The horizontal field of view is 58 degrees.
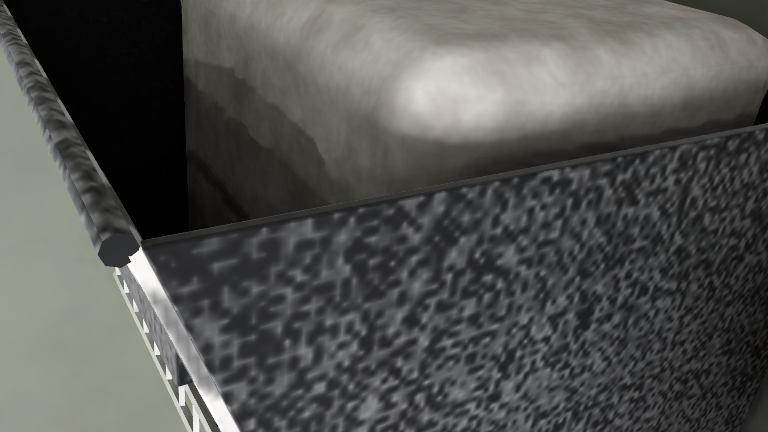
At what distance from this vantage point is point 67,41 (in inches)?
14.18

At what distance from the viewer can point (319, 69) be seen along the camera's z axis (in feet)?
0.78

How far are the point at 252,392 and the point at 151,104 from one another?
0.27 metres

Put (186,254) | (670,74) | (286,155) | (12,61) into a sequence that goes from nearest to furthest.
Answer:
(186,254), (12,61), (670,74), (286,155)

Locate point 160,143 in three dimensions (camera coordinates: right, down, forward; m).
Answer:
(-0.134, -0.043, 0.413)

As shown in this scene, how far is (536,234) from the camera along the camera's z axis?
203 millimetres

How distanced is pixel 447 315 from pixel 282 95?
0.12m

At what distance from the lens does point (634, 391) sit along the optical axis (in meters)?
0.29

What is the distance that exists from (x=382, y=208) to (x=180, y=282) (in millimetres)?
50

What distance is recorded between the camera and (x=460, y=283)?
0.638ft

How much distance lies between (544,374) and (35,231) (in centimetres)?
41.2

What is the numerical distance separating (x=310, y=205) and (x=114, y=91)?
7.39 inches

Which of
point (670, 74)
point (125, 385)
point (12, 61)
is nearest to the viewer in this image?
point (12, 61)

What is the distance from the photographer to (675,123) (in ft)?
0.85

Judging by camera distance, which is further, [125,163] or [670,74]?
[125,163]

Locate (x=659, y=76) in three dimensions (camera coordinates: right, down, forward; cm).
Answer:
(9.7, -4.9, 24.2)

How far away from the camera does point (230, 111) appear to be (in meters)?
0.31

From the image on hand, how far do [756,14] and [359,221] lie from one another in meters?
0.29

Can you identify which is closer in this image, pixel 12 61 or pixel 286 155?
pixel 12 61

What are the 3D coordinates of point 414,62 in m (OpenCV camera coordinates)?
(0.009, -0.045, 0.203)

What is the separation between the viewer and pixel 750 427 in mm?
397

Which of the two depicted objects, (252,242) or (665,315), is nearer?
(252,242)

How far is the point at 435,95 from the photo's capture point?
0.20 m
